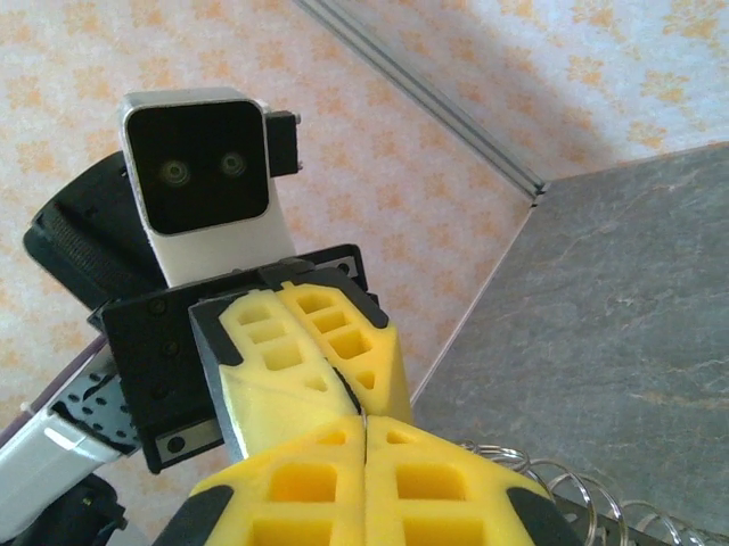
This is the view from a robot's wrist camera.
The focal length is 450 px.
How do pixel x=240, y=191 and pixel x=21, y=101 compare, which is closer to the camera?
pixel x=240, y=191
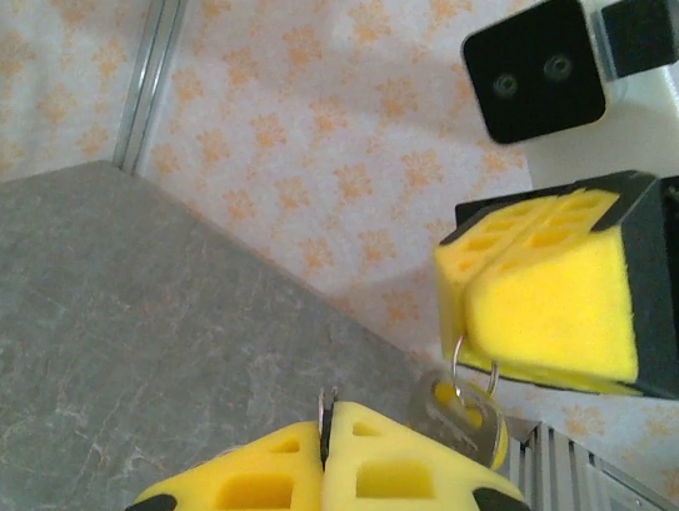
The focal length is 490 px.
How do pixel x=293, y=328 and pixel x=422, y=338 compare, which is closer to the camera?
pixel x=293, y=328
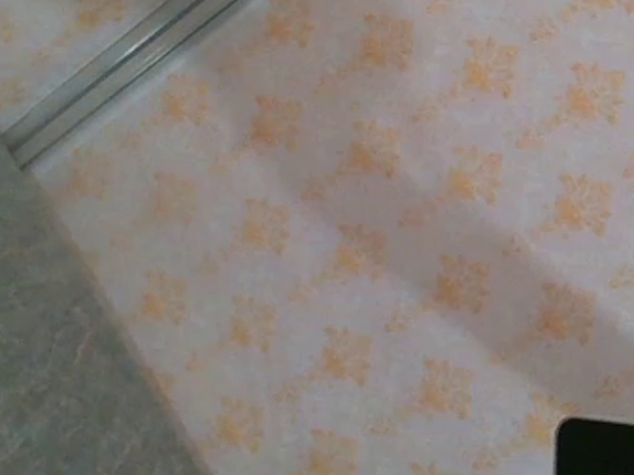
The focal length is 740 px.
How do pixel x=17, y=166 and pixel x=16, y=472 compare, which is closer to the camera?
pixel x=16, y=472
